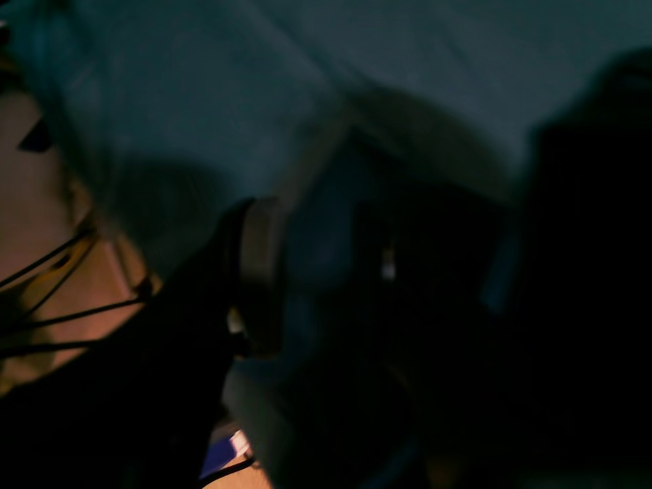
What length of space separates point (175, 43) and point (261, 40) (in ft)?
0.225

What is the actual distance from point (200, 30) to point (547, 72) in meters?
0.214

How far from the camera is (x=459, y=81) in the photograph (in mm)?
195

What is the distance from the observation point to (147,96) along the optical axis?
0.840ft

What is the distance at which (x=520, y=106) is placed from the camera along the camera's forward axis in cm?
18.7

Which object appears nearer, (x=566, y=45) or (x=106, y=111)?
(x=566, y=45)

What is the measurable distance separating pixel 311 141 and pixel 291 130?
0.016 metres

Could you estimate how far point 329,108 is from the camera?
21.4cm

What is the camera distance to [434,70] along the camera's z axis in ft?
0.655

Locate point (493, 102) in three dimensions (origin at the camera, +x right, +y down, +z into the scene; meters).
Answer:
(0.084, -0.071, 0.190)

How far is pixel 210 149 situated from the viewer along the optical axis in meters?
0.232

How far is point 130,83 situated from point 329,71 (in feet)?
0.498

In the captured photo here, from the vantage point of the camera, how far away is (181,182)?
23.5 cm

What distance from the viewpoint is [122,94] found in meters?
0.265

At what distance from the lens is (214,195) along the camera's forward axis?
8.89 inches

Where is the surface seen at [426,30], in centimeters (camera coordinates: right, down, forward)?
(5.5, -11.7, 20.4)

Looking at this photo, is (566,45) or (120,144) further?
(120,144)

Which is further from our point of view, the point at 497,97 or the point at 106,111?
the point at 106,111

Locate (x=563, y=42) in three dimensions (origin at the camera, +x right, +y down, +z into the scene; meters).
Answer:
(0.118, -0.100, 0.187)

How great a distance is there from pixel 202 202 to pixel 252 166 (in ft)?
0.127

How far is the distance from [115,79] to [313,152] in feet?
0.573
